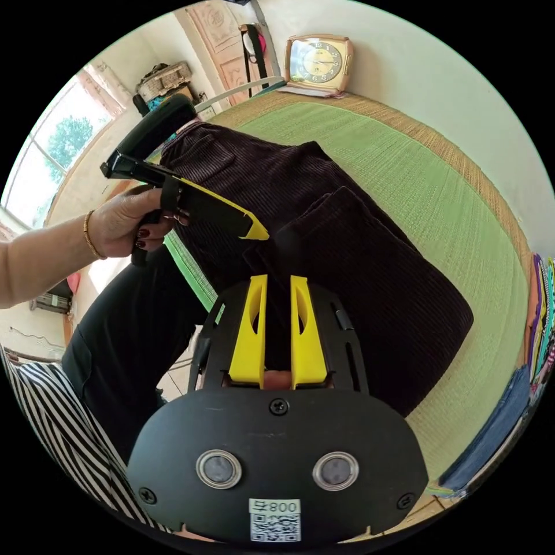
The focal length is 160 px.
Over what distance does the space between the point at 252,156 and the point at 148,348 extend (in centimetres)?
41.4

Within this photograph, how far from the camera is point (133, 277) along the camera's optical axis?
21.6 centimetres

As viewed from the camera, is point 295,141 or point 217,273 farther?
point 295,141

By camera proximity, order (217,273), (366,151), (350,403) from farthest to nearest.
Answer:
(366,151) > (217,273) > (350,403)

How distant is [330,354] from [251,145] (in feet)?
1.309

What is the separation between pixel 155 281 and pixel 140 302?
0.045 m

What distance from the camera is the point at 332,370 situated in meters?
0.061

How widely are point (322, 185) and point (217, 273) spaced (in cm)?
21.4

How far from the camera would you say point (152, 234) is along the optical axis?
13.9cm

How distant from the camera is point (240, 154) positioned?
0.271m

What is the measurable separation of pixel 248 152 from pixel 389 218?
0.981ft

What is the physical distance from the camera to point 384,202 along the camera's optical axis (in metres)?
0.234

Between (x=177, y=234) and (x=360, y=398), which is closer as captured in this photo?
(x=360, y=398)

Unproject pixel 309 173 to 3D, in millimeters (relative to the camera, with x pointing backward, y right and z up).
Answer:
(-238, 51, 187)

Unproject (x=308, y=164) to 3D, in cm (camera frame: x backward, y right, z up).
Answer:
(-24.2, 5.3, 21.2)

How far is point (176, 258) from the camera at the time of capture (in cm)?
23.2

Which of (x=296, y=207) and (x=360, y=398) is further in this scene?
(x=296, y=207)

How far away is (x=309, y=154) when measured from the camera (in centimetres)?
24.4

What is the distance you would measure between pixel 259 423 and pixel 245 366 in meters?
0.026

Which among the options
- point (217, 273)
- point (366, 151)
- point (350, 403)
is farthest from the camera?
point (366, 151)

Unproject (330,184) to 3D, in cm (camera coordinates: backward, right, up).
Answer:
(-22.7, 8.5, 16.1)

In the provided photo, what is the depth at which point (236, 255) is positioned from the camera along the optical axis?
0.708 ft

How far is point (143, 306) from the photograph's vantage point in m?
0.215
